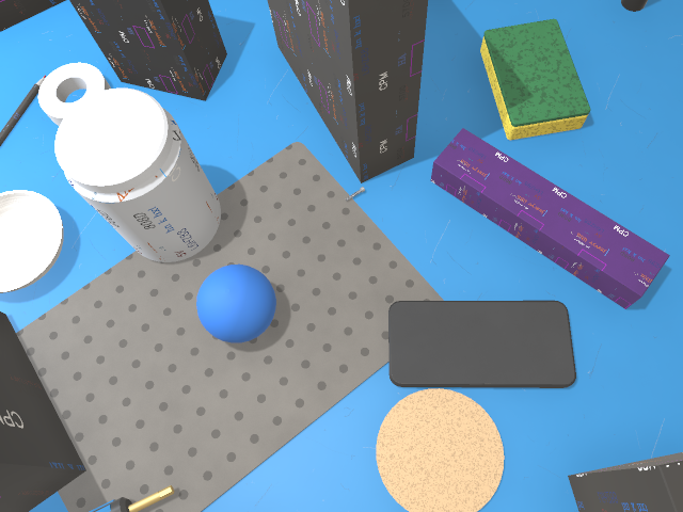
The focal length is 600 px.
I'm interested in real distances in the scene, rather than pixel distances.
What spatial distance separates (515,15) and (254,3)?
28.2cm

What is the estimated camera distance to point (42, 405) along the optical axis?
0.482 meters

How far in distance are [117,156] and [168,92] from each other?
22.4cm

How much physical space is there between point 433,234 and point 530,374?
5.82 inches

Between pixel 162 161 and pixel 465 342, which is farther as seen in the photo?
pixel 465 342

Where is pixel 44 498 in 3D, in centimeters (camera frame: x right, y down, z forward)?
(-23.4, 19.1, 47.1)

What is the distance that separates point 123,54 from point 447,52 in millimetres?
324

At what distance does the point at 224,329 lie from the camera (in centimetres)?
46.6

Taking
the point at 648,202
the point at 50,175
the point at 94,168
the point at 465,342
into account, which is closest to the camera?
the point at 94,168

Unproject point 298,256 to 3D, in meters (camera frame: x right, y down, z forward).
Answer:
(-0.039, 0.000, 0.539)

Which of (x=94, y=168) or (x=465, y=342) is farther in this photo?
(x=465, y=342)

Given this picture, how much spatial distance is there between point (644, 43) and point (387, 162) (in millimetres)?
297

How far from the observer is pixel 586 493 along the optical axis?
1.393 ft

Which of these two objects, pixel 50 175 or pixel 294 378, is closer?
pixel 294 378

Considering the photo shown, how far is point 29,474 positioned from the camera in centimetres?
41.4

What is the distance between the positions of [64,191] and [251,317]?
0.258 meters

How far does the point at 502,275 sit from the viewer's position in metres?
0.523

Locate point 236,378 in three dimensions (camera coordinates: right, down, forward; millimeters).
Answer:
(-88, 103, 502)

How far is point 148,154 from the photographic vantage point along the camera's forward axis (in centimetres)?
41.9

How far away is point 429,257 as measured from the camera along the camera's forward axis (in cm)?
53.4

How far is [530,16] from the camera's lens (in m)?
0.627

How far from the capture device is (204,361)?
50.9 cm

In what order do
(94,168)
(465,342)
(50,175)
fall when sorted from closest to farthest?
(94,168) < (465,342) < (50,175)
